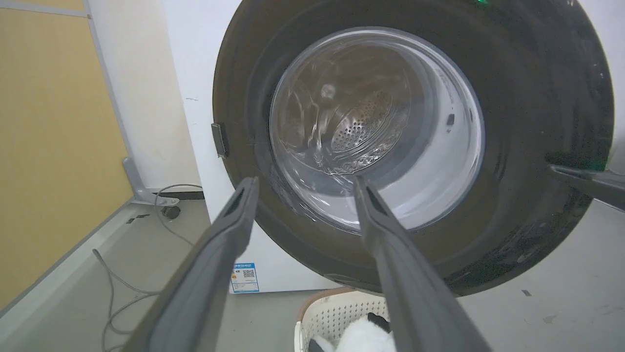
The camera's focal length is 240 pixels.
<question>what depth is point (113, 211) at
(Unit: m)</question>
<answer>0.899</answer>
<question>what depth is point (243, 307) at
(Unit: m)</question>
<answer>0.637</answer>
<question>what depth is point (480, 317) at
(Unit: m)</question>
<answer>0.586</answer>
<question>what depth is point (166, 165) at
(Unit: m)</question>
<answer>1.041</answer>
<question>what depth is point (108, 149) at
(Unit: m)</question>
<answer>0.880</answer>
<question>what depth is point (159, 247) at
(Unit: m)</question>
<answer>0.851</answer>
